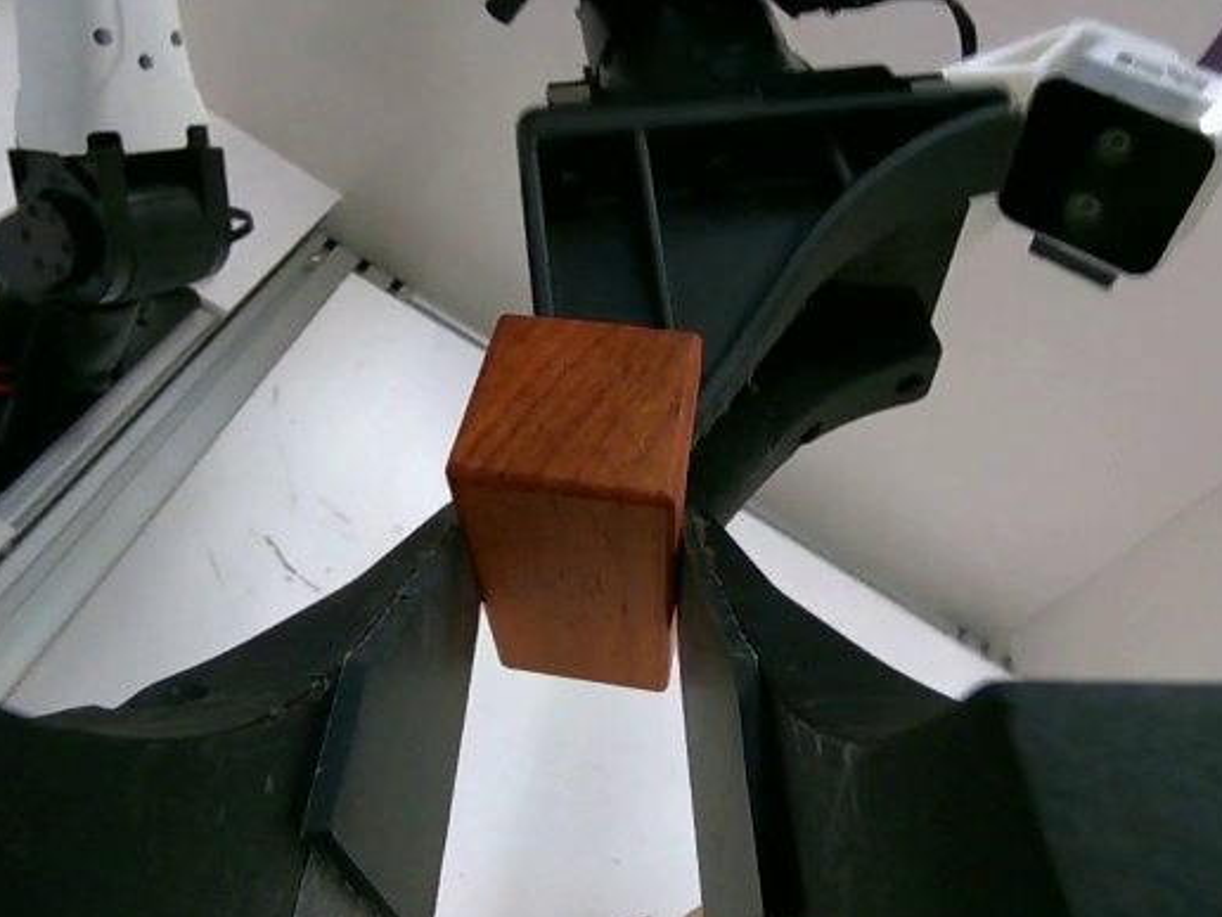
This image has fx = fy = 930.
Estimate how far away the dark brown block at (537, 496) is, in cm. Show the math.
Actual size ≈ 3.0 cm
Edge pixels: (451, 488), (682, 511)
Size in pixels = √((682 - 451)² + (511 - 488)²) = 232 px
Depth = focal length × actual size / size in pixels = 930 × 3.0 / 232 = 12.0 cm
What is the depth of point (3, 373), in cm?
45.7
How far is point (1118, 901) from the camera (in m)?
0.03
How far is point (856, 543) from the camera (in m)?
0.87
